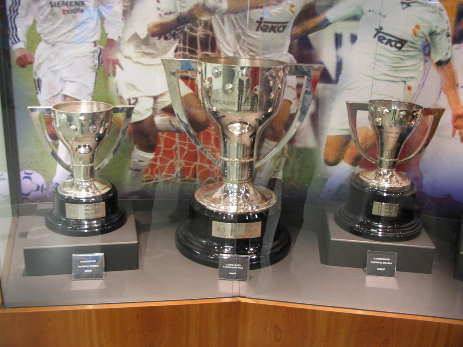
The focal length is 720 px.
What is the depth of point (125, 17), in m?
2.69
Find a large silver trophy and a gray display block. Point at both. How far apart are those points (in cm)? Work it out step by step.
Large silver trophy: pixel (240, 134), depth ~ 253.8 cm
Gray display block: pixel (359, 246), depth ~ 259.0 cm
Offset across the image ~ 58.7 cm
Depth offset = 259.0 - 253.8 = 5.2 cm
Distance = sqrt(offset across the image**2 + depth offset**2) = sqrt(58.7**2 + 5.2**2) = 58.9 cm
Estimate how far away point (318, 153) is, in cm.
267.6
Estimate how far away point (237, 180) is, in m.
2.62
